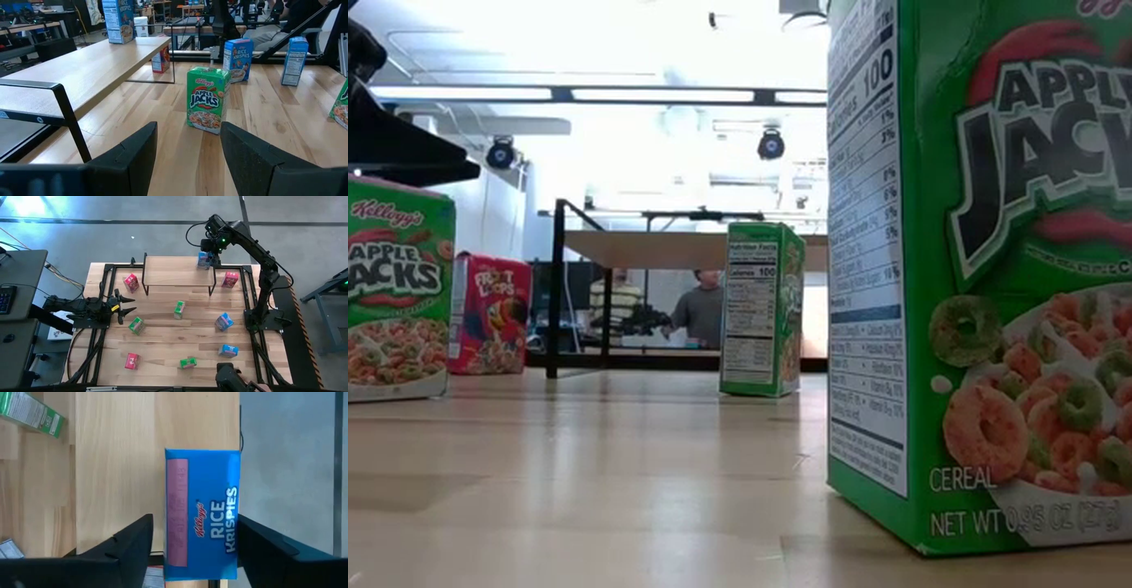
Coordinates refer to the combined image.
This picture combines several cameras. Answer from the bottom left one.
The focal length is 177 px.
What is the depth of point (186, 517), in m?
0.084
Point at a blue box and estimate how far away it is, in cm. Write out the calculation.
Position in the image: (202, 514)
Edge pixels: (166, 515), (237, 515)
Apparent size = 237 - 166 = 71 px
Real size ≈ 3.5 cm
Distance from the camera = focal length × real size / apparent size = 177 × 3.5 / 71 = 8.7 cm
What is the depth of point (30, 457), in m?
0.325
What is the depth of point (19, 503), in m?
0.324
